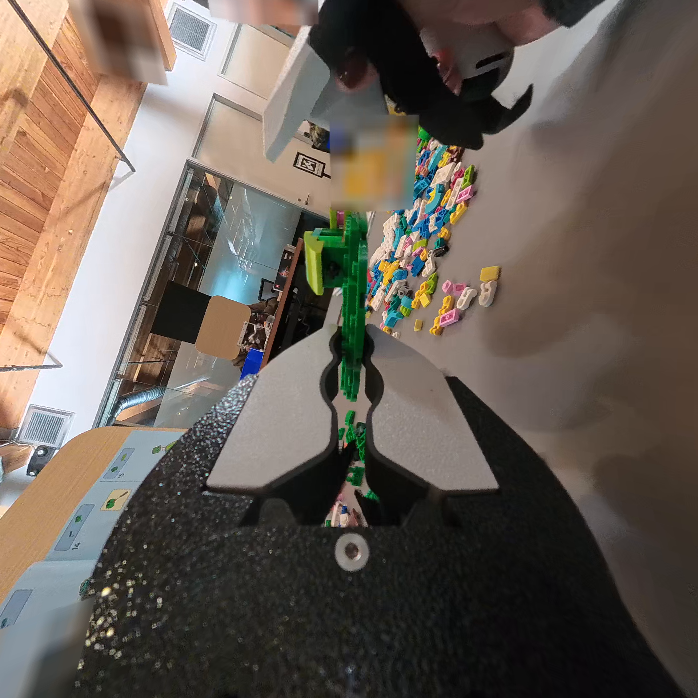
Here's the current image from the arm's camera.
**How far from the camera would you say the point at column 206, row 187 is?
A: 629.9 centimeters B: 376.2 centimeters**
B

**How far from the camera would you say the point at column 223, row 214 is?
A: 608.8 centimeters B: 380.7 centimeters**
B

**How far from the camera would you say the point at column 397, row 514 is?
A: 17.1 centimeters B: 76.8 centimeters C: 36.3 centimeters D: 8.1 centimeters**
A

